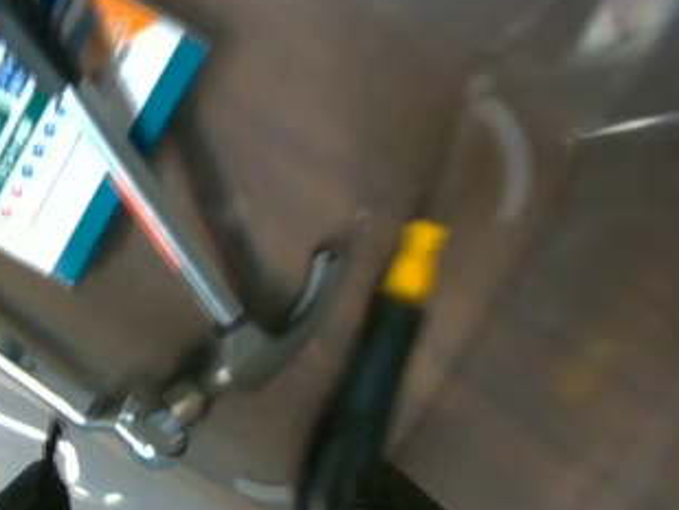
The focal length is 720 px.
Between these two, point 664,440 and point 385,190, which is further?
point 664,440

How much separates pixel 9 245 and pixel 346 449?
11.6 centimetres

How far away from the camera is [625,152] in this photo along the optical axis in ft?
0.807

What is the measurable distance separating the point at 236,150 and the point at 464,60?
0.076 m

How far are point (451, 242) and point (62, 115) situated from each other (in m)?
0.125

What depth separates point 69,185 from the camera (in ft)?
0.601

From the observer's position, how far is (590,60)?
0.790 ft

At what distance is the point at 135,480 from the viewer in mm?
220

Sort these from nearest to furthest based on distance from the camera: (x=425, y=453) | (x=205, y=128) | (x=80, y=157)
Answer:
1. (x=80, y=157)
2. (x=205, y=128)
3. (x=425, y=453)

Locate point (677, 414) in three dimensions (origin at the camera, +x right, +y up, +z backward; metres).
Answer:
(0.109, -0.053, -0.258)

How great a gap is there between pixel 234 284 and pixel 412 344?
2.23 inches

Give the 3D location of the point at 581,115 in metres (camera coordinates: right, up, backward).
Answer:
(0.074, 0.044, -0.242)

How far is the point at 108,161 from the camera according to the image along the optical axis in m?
0.183

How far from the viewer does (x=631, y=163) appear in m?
0.247

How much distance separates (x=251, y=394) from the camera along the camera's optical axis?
22.6cm

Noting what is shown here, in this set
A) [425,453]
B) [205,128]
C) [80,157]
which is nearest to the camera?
[80,157]

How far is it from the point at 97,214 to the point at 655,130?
17.7 cm

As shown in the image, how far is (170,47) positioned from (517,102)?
11.1 centimetres

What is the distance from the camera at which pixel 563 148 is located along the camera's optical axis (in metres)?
0.241

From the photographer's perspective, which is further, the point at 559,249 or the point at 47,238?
the point at 559,249

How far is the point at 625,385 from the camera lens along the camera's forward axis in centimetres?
25.3

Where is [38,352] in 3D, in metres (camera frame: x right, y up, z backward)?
(-0.094, -0.031, -0.211)

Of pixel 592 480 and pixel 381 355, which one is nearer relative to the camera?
pixel 381 355
